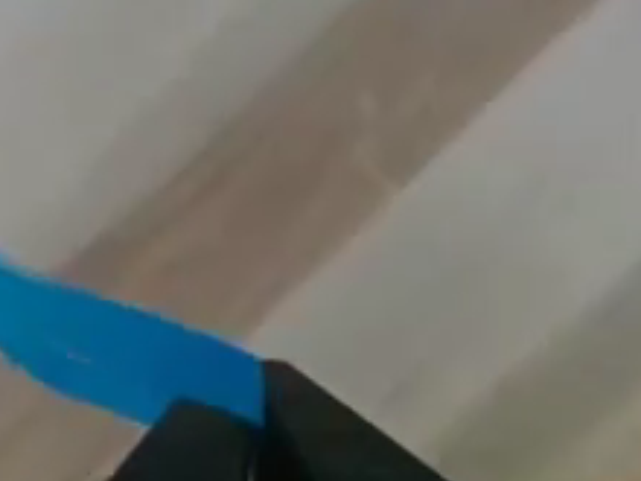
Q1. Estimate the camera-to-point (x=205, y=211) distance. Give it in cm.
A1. 16.9cm

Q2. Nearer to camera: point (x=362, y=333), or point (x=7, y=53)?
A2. point (x=7, y=53)

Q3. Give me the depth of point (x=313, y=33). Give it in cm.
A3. 16.3cm

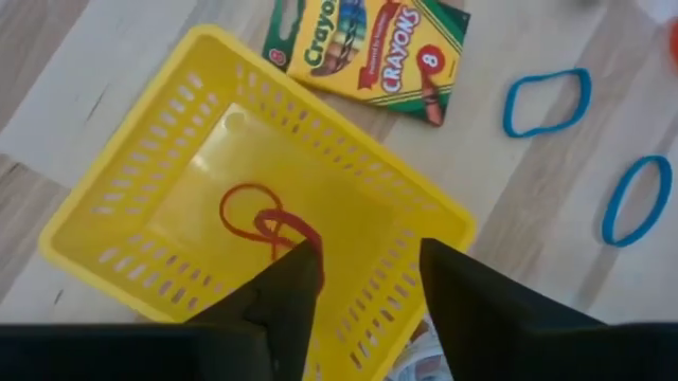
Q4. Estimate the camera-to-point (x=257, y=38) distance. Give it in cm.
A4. 19.5cm

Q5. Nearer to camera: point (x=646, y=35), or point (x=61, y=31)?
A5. point (x=61, y=31)

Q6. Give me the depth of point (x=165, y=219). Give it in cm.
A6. 18.5cm

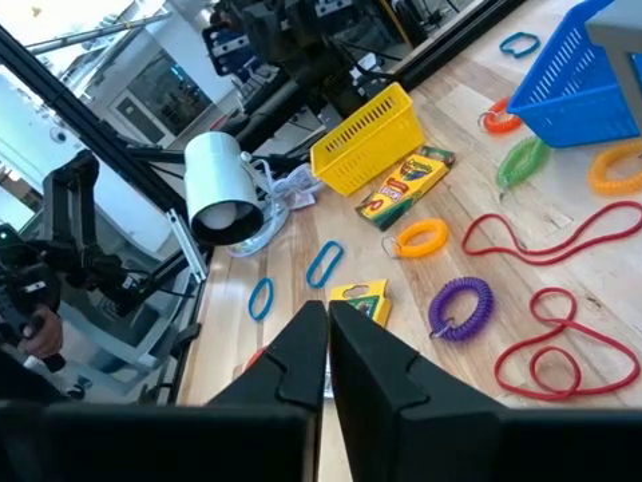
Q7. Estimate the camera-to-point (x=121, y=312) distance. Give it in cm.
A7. 89.9cm

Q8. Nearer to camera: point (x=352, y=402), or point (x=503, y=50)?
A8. point (x=352, y=402)

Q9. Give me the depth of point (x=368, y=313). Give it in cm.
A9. 38.4cm

